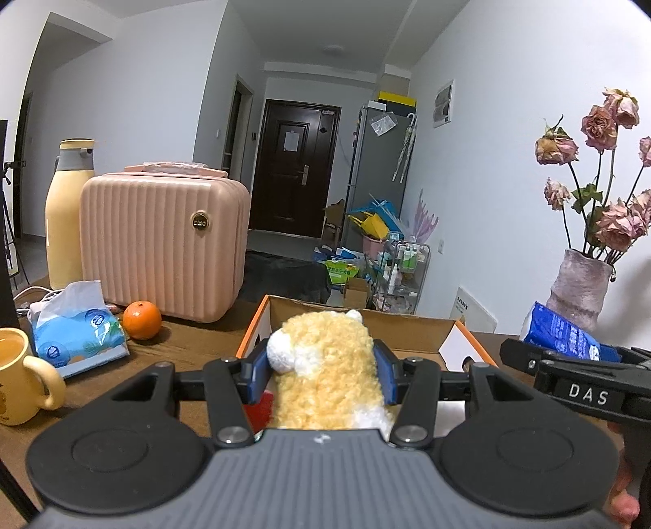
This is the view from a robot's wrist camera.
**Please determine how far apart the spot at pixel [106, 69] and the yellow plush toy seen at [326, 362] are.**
3658 millimeters

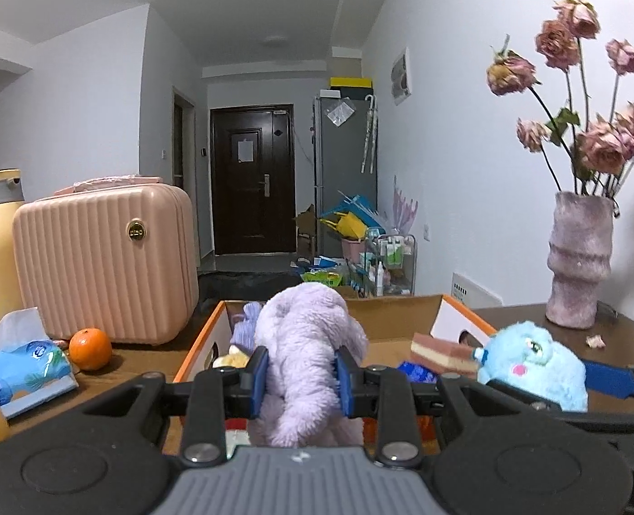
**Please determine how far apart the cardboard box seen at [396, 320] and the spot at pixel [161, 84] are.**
3227 millimeters

